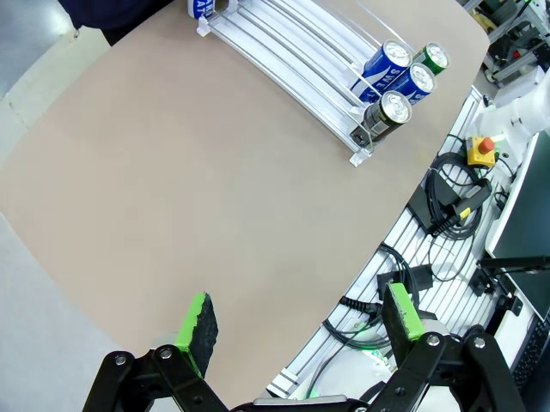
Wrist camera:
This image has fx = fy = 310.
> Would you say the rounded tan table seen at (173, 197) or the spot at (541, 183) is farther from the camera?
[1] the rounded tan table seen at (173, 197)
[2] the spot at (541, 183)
2
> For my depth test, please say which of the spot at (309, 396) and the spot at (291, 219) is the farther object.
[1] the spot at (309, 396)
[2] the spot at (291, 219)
1
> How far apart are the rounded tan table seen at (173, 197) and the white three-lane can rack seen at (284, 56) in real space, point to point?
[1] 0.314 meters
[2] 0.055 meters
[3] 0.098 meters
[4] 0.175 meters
1
